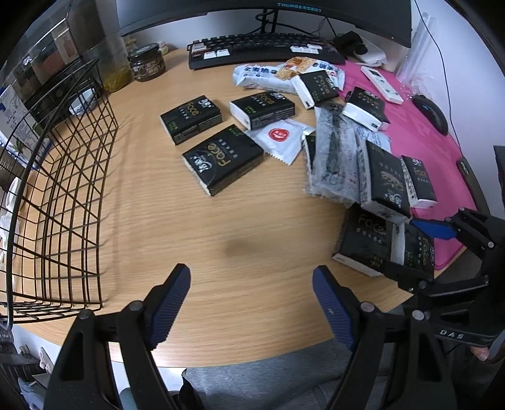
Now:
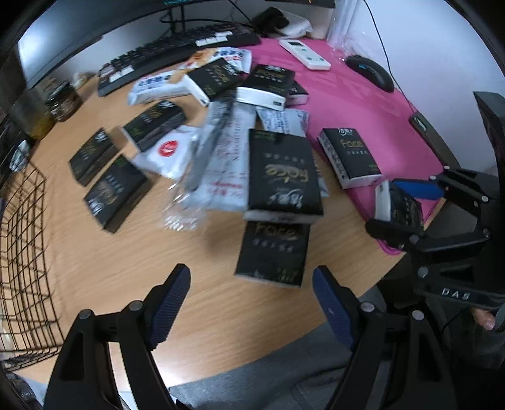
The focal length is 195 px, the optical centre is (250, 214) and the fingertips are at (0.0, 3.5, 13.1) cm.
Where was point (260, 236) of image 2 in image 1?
[361, 226]
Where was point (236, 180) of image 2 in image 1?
[352, 177]
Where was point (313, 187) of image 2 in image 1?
[405, 196]
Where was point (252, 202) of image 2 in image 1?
[373, 195]
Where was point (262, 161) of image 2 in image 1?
[378, 167]
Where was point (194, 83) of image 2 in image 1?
[304, 86]
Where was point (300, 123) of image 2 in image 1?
[390, 146]
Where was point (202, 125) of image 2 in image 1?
[313, 124]
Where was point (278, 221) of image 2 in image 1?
[380, 216]
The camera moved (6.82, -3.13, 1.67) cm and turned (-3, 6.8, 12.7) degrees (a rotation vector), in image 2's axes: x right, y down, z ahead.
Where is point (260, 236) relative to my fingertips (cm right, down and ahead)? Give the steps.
Same point in image 1: (361, 226)
Lens distortion: too large to triangulate
Depth by eye ~ 13.9 cm
Right of the camera = (x - centre x) * depth / focal length = (260 - 250) * 13.9 / 195 = 0.7 cm
Down from the camera = (y - centre y) * depth / focal length = (236 - 214) * 13.9 / 195 = 1.6 cm
Offset = (right, down, depth) - fingertips = (0.7, 1.6, 13.9) - (0.0, 3.5, 13.1) = (0.7, -1.9, 0.8) cm
Is that point where the fingertips would close? maybe
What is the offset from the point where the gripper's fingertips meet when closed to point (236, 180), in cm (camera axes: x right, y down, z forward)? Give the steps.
Same point in image 1: (352, 177)
Lens distortion: too large to triangulate
Depth by eye ~ 13.4 cm
Right of the camera = (x - centre x) * depth / focal length = (236 - 250) * 13.4 / 195 = -1.0 cm
Down from the camera = (y - centre y) * depth / focal length = (180 - 214) * 13.4 / 195 = -2.3 cm
Offset = (right, down, depth) - fingertips = (-1.0, -2.3, 13.4) - (0.0, 3.5, 13.1) = (-1.0, -5.8, 0.3) cm
Is that point where the fingertips would close? no
